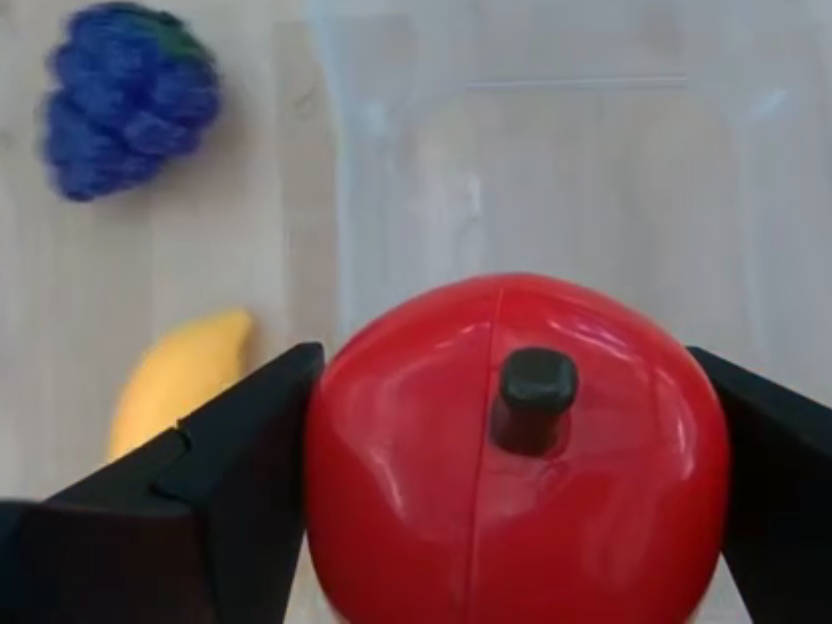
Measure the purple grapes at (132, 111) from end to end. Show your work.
Physical span: about 5.3 cm
Endpoints: (132, 3), (132, 187)
Span in the image = 187 - 3 = 184 px
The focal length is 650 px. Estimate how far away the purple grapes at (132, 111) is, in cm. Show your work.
Depth = focal length * physical span / span in the image = 650 * 5.3 / 184 = 18.7 cm
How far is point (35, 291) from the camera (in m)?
0.22
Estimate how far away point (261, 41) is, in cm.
22.6
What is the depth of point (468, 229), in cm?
21.6
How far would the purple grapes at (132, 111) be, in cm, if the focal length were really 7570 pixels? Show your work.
Depth = focal length * physical span / span in the image = 7570 * 5.3 / 184 = 218.0 cm
